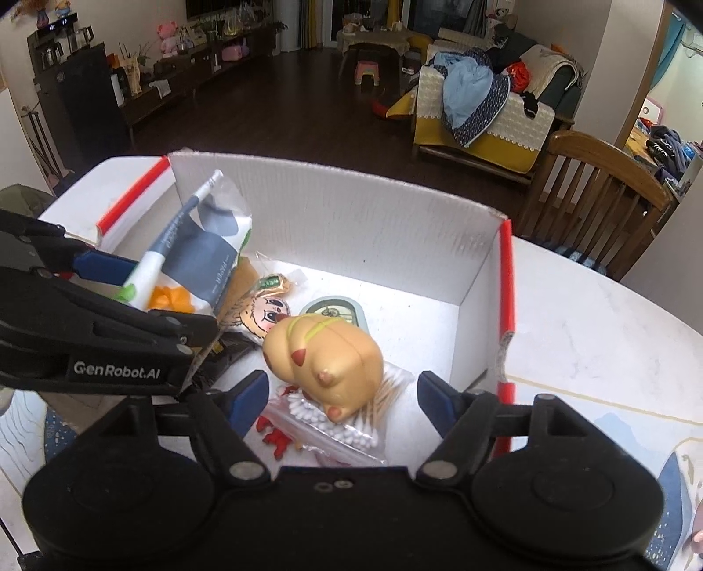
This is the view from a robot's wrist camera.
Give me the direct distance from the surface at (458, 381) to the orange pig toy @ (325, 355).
Approx. 12.5 centimetres

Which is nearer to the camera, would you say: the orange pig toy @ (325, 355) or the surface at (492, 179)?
The orange pig toy @ (325, 355)

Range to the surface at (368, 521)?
Approx. 4.5 centimetres

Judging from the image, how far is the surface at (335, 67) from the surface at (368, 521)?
Approx. 378.1 centimetres

